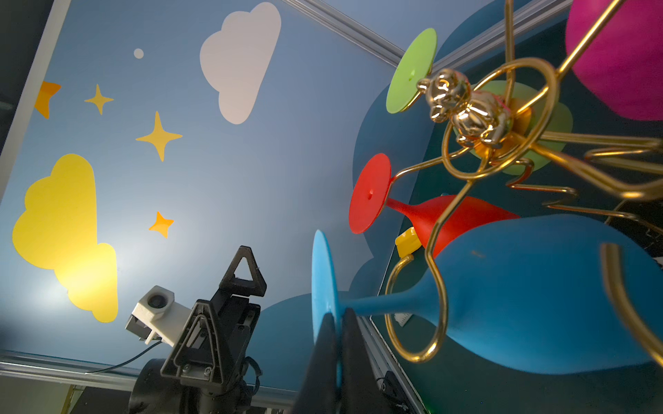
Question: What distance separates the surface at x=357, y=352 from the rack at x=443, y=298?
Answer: Approximately 5.9 centimeters.

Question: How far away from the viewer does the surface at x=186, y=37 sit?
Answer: Approximately 58.3 centimeters.

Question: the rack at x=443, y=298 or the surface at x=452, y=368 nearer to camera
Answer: The rack at x=443, y=298.

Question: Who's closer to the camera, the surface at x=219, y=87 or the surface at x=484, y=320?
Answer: The surface at x=484, y=320.

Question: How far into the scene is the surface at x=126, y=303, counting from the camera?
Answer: Approximately 60.1 centimeters.

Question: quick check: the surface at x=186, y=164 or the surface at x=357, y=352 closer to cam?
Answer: The surface at x=357, y=352.

